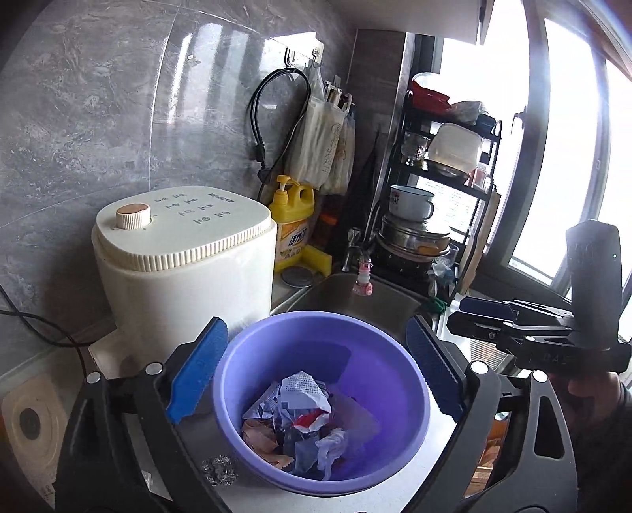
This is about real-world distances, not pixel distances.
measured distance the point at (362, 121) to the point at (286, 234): 431 millimetres
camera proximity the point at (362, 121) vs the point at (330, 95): The point at (330, 95)
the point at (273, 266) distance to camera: 292 millimetres
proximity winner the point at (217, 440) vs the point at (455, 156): The point at (217, 440)
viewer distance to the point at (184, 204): 251 millimetres
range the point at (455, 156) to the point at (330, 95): 352 millimetres
